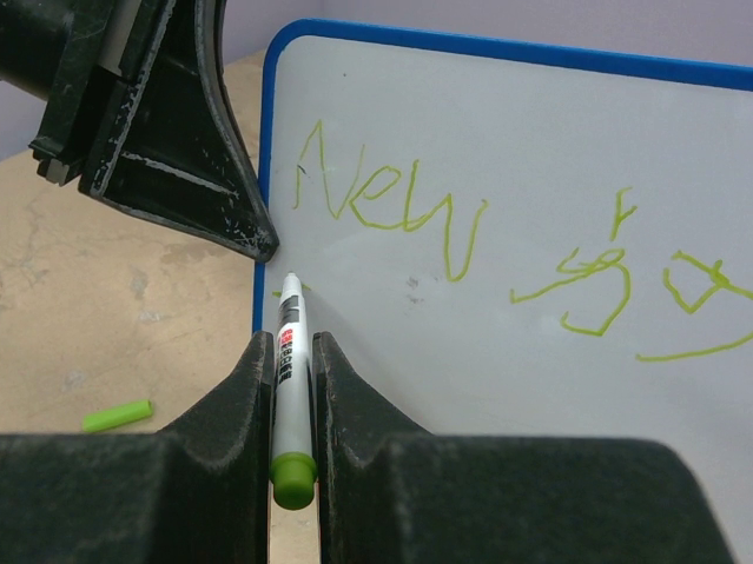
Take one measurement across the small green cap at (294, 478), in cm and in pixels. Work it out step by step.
True span ~ 1.1 cm
Endpoints: (294, 452), (294, 509)
Span in pixels = 509 - 452 = 57 px
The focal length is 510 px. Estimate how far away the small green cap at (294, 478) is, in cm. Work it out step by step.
Distance from the camera = focal length * true span / span in pixels = 510 * 1.1 / 57 = 9.8 cm
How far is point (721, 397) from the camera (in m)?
0.170
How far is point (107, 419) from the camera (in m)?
0.320
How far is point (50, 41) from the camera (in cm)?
17.8
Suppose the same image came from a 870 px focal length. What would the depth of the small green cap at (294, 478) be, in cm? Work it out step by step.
Distance from the camera = focal length * true span / span in pixels = 870 * 1.1 / 57 = 16.8 cm
